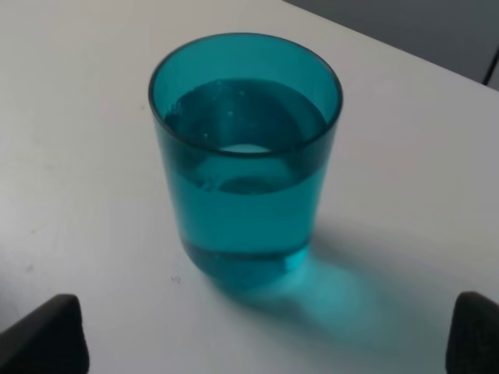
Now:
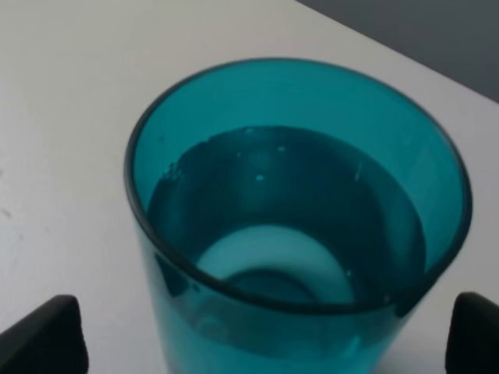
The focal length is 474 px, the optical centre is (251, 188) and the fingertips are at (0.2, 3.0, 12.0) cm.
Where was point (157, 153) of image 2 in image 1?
[164, 98]
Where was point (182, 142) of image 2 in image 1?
[177, 91]
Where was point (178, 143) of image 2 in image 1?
[175, 92]
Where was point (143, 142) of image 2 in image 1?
[156, 89]
